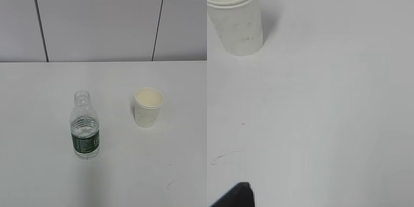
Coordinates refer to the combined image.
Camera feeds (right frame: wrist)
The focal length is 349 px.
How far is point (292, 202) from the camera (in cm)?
34.9
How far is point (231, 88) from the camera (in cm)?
42.9
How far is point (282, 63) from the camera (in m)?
0.456
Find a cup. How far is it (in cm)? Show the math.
Position in the image: (231, 11)
Edges: (208, 14), (260, 11)
Span in the image = sqrt((260 - 208)^2 + (14 - 11)^2) = 52 px
True span: about 5.9 cm
Depth = focal length * true span / span in the image = 349 * 5.9 / 52 = 39.6 cm
